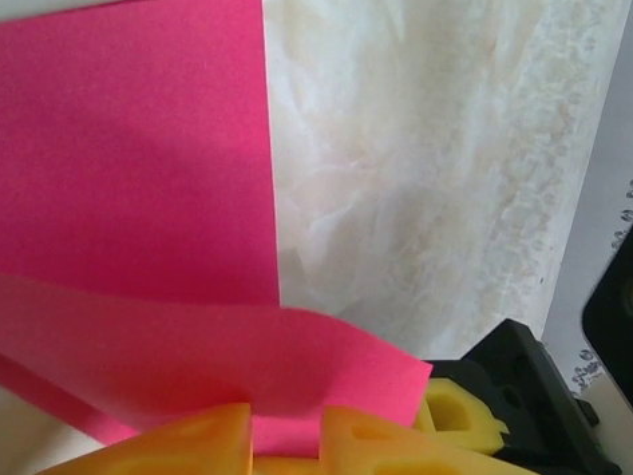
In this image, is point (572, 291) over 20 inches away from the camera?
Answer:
Yes
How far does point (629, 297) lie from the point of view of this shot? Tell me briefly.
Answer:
Looks like 4.7 inches.
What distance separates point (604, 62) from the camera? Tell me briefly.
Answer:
18.1 inches.
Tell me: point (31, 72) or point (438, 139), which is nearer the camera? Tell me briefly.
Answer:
That's point (31, 72).
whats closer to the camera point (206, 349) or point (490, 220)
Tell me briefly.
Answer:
Point (206, 349), it seems.
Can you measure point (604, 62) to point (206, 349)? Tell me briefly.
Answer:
The distance is about 19.2 inches.
